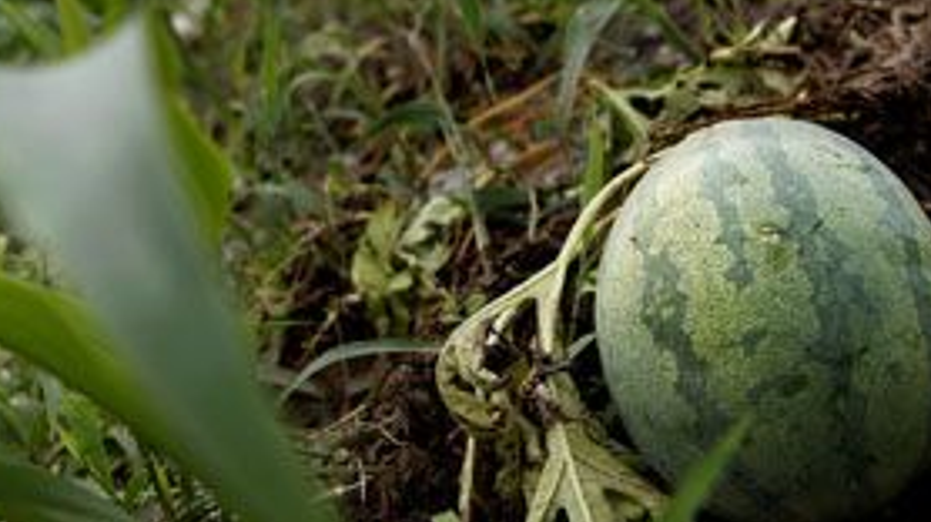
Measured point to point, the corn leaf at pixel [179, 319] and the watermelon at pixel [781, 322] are 0.472 m apart.
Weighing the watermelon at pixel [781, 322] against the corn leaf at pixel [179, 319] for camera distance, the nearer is the corn leaf.
